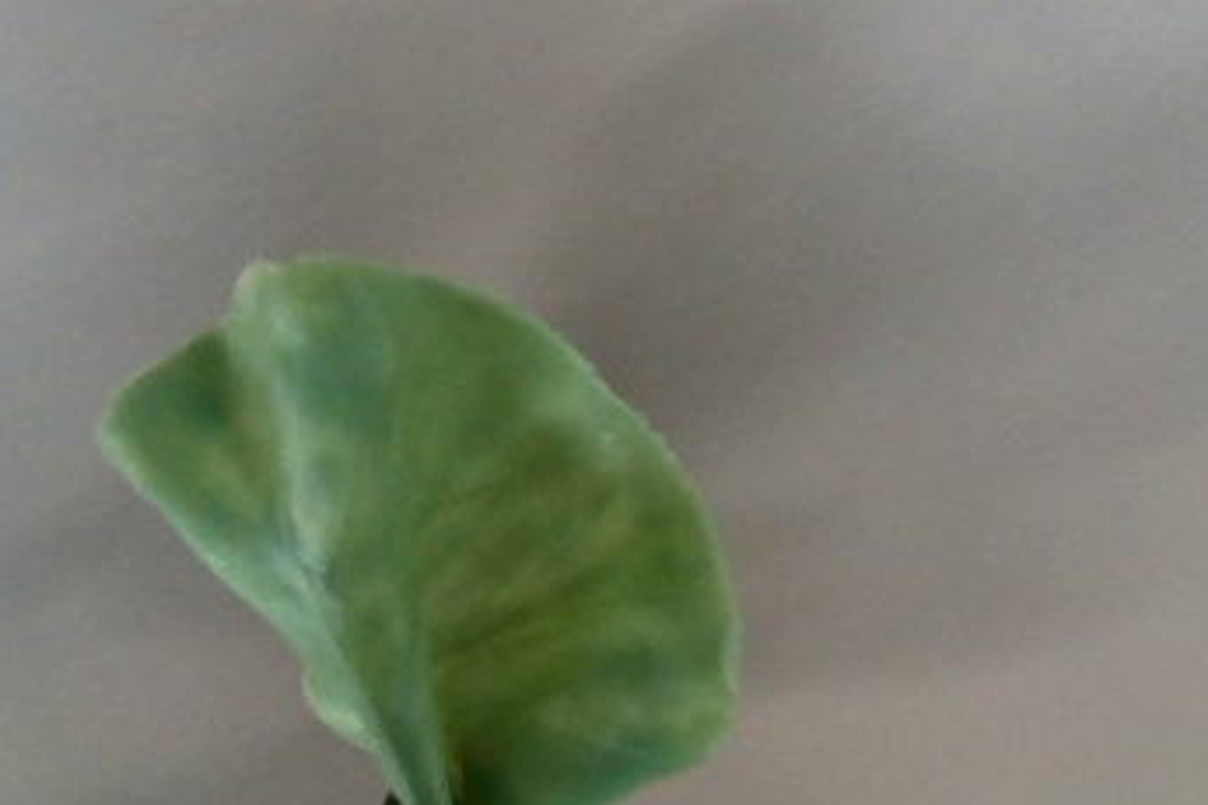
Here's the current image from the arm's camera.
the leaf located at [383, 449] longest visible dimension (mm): 70
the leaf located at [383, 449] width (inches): 2
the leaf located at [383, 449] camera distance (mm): 140
